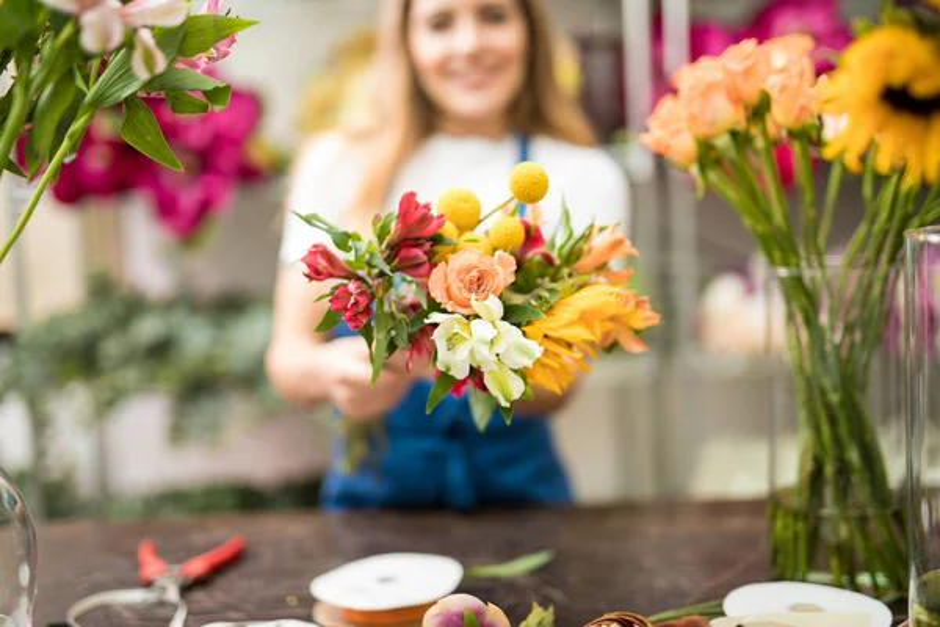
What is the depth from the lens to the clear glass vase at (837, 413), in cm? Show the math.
Edges: (832, 264), (839, 587)
Physical span across the view: about 23.6 cm
Span in pixels = sqrt((839 - 832)^2 + (587 - 264)^2) = 323 px
Focal length: about 1030 px
Distance = focal length * physical span / span in pixels = 1030 * 23.6 / 323 = 75.3 cm
